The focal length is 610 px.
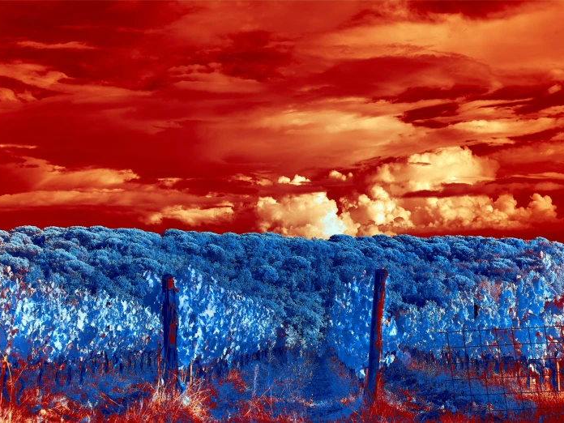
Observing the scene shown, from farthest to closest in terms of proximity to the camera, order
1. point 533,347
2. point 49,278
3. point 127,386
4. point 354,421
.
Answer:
point 49,278, point 533,347, point 127,386, point 354,421

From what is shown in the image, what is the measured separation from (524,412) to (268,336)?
8956 mm

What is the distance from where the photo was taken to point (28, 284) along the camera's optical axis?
2223cm

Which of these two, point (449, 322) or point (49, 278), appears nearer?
point (449, 322)

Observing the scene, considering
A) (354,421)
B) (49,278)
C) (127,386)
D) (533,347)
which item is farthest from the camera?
(49,278)

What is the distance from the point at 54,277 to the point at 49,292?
7.37 metres

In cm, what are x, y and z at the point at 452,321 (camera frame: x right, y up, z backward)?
(556, -358, -1982)

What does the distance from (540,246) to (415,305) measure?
2447 centimetres

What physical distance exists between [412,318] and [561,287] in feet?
36.6

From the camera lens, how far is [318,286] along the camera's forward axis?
2755 cm

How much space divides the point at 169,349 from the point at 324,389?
481 centimetres

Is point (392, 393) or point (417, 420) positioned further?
point (392, 393)

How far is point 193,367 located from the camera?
17600mm

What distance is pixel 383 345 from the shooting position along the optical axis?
59.9 ft

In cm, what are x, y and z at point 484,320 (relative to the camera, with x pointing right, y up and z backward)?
(649, -350, -1952)

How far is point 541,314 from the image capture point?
18.4 meters

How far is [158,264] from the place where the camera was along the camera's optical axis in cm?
2782

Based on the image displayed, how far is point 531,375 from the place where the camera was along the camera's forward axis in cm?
1430

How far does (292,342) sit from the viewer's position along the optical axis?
20313 millimetres

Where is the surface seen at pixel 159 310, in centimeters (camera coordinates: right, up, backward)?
(-395, -320, -1955)

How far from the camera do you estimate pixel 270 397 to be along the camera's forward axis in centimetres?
1420

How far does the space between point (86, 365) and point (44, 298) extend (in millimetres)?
2692

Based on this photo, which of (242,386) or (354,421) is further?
(242,386)
